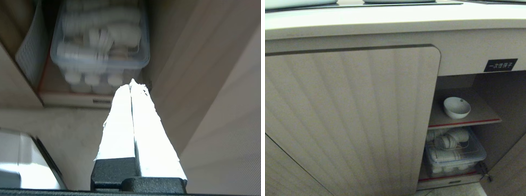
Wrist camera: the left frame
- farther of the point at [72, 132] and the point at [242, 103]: The point at [72, 132]
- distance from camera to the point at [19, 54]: 51.5 centimetres
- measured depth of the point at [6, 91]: 55.7 centimetres
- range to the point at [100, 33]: 56.4 centimetres
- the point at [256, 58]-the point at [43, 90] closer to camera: The point at [256, 58]
